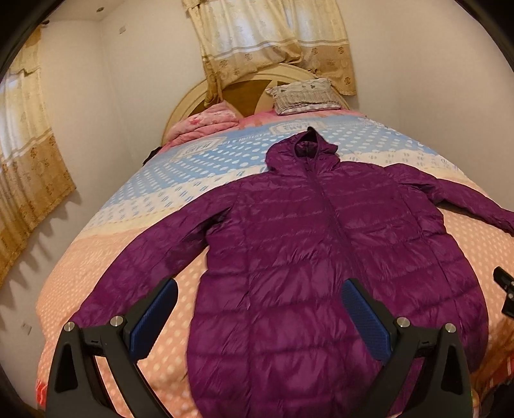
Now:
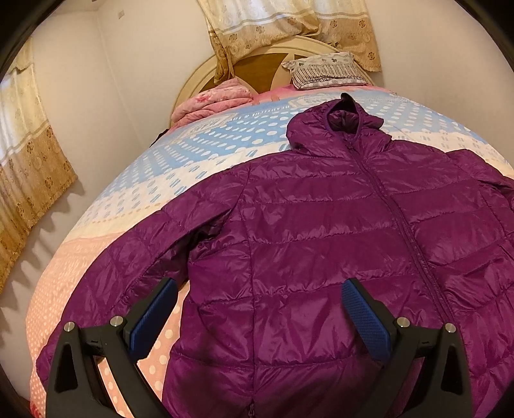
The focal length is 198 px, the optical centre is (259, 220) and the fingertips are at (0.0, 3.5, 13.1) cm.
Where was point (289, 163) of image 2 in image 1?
[266, 180]
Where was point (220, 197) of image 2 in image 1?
[224, 199]
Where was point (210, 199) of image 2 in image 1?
[218, 201]
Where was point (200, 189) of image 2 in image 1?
[209, 196]
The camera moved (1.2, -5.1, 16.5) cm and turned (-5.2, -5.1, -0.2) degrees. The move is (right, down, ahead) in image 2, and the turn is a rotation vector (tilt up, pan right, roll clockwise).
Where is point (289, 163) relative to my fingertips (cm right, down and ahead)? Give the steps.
In image 1: (266, 180)
Lens distortion: small
With the camera's turn undone = (266, 180) rotated by (5.2, 5.1, 0.2) degrees = (284, 161)
Shift in x = 284 − 289 = -5 px, too small to triangulate
Depth ≈ 29.4 cm
Right of the camera ≈ 4.6 cm
Down from the camera ≈ -8.9 cm
From the fingertips = (right, down, depth) − fingertips = (4.6, -8.9, 29.4) − (0.0, 3.5, 13.1) = (4.6, -12.4, 16.3) cm
Between the fingers? no
